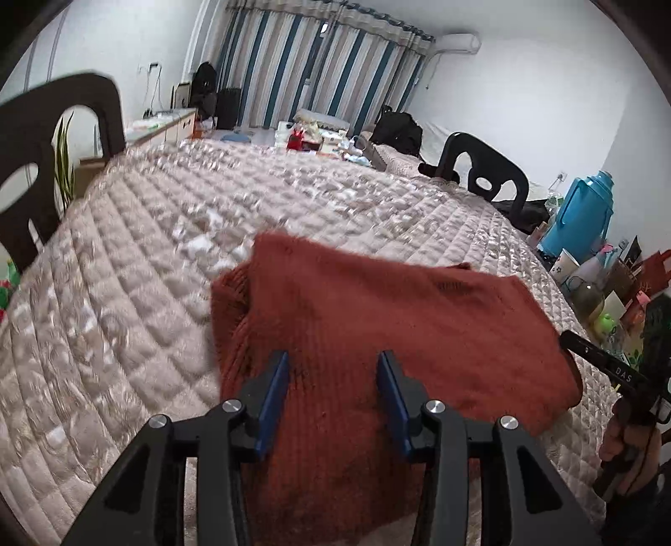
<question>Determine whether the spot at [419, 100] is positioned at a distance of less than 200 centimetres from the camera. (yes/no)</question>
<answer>no</answer>
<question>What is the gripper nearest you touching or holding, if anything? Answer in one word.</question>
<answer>Sweater</answer>
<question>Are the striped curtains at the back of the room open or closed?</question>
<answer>The striped curtains are drawn closed.</answer>
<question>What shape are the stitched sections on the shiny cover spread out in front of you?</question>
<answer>They are diamond-shaped.</answer>
